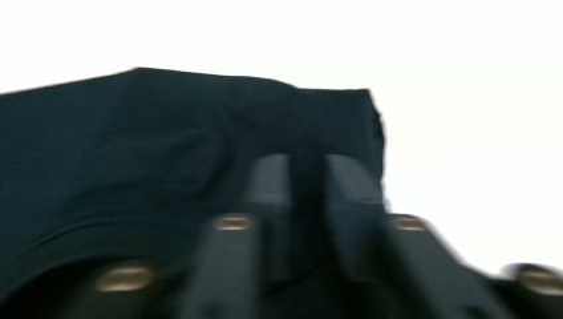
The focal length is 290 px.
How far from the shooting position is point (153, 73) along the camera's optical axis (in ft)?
0.58

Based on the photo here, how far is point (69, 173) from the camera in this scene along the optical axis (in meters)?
0.14

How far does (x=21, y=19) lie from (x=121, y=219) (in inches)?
8.29

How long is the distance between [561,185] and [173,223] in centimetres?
19.2

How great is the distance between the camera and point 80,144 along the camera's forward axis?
0.16 m

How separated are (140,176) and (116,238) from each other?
0.03 meters

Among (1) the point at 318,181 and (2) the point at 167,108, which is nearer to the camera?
(1) the point at 318,181

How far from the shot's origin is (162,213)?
0.407ft

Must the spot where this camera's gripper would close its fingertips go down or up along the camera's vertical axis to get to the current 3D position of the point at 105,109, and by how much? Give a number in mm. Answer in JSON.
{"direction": "up", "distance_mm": 36}

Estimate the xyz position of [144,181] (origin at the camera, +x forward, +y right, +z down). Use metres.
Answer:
(0.134, -0.064, 0.010)

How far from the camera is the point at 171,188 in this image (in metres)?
0.13

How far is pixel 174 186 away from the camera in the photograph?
132 mm

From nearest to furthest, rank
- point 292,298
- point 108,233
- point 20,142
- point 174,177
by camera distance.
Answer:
1. point 292,298
2. point 108,233
3. point 174,177
4. point 20,142

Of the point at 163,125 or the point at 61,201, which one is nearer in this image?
the point at 61,201

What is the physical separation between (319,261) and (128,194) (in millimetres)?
89

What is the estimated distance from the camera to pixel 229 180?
13.8 cm

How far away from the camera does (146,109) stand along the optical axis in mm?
169

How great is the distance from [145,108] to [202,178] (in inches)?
2.67

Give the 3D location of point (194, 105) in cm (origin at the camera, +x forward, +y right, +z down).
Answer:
(16.9, -5.0, -3.1)

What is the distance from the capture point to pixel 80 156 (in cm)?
15.1

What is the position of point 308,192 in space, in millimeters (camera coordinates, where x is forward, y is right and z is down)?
(132, 13, 15)

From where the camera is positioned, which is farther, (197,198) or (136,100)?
(136,100)

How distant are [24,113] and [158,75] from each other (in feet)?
0.27

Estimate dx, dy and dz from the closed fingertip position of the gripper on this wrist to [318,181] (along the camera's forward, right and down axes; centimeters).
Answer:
(2.3, 0.8, 0.4)

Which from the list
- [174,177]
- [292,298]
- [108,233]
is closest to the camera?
[292,298]

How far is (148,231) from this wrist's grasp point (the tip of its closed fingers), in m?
0.07
